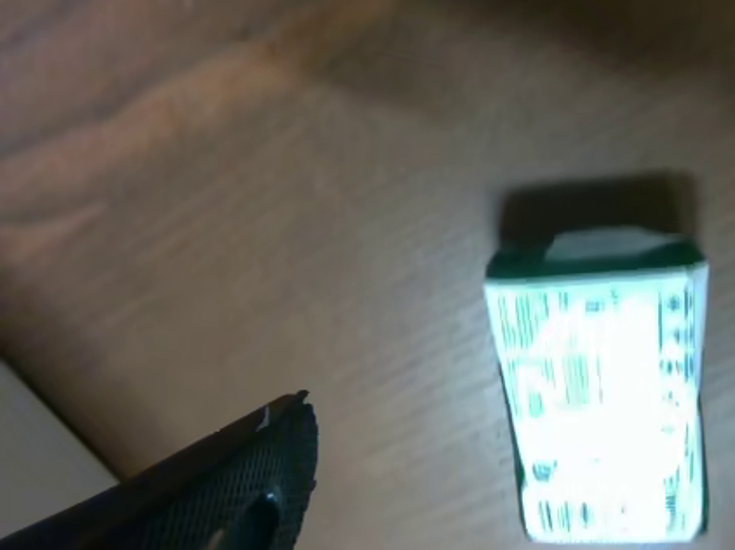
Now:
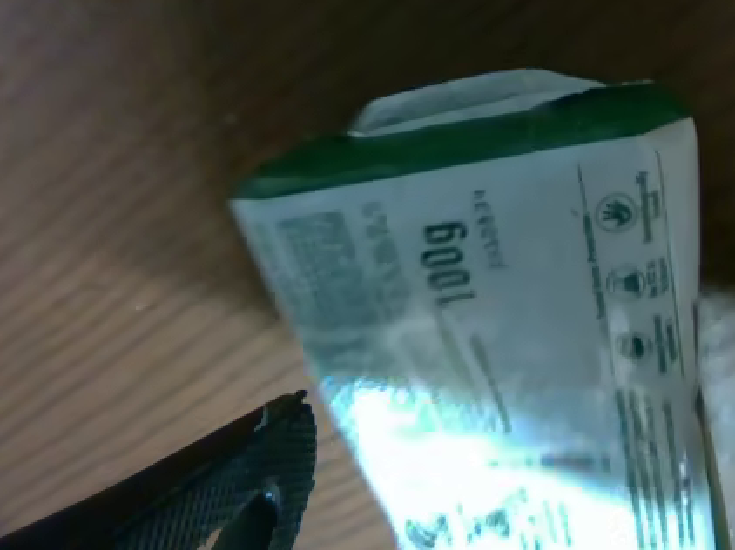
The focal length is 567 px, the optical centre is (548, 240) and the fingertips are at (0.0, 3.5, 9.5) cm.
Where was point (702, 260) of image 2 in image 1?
[708, 329]
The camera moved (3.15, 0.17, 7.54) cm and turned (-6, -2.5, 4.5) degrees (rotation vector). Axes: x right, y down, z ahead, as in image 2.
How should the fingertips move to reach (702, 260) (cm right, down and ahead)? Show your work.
Match in image 1: (708, 329)
Lens distortion: small
Corrected for the turn = (708, 329) rotated by (6, 2.5, -4.5) degrees = (738, 256)
Parallax in x = 738 - 702 = 36 px
Pixels from centre = 738 - 548 = 190 px
Depth = (focal length * move right - pixels from centre * move ahead) / parallax = (567 * 3.15 - 190 * 7.54) / 36 = (1786.05 - 1432.6) / 36 = 353.45 / 36 = 9.8 cm
Right of the camera = (x - centre x) * depth / focal length = (702 - 548) * 9.8 / 567 = 2.7 cm
Down from the camera = (y - centre y) * depth / focal length = (260 - 240) * 9.8 / 567 = 0.3 cm
From the fingertips = (right, down, depth) - fingertips = (2.7, 0.3, 9.8) - (0.0, 3.5, 9.5) = (2.7, -3.2, 0.3) cm
Is that point where the fingertips would close? no
